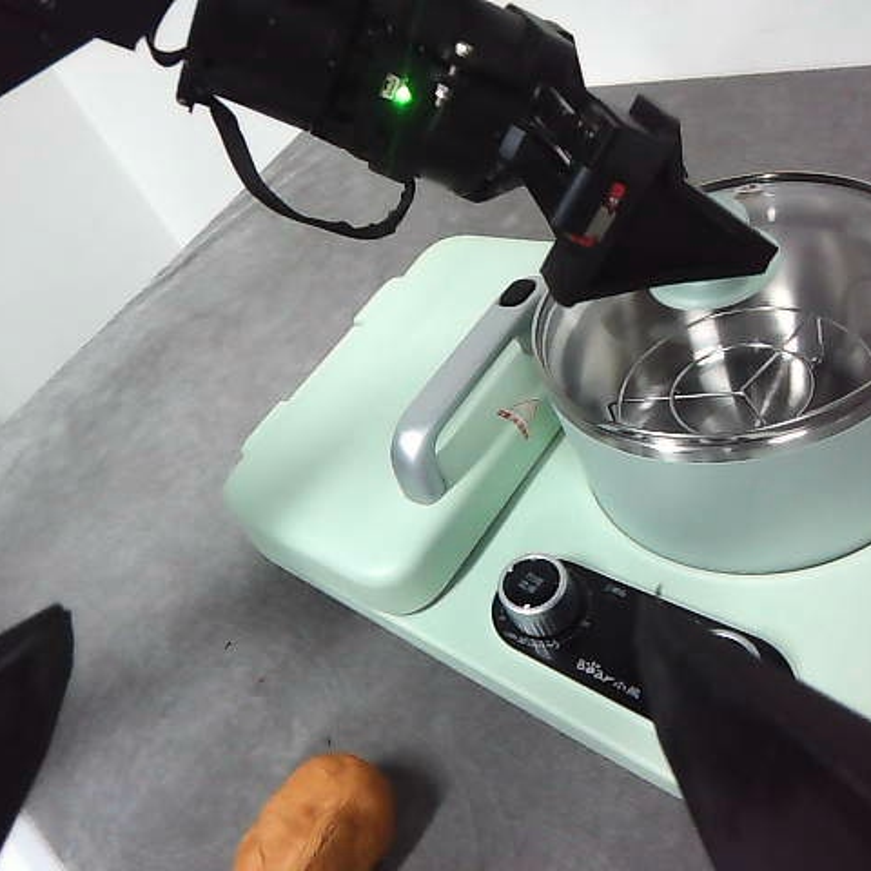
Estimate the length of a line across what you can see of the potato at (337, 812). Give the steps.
Actual size: about 6.5 cm
Edge pixels: (260, 812), (396, 812)
Apparent size = 396 - 260 = 136 px
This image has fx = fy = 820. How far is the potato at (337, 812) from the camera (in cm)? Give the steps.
Depth = focal length * actual size / apparent size = 820 * 6.5 / 136 = 39.2 cm
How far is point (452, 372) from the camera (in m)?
0.415
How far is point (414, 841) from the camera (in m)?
0.398
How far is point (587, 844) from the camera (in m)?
0.362
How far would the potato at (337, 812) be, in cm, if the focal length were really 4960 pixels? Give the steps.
Depth = focal length * actual size / apparent size = 4960 * 6.5 / 136 = 237.1 cm
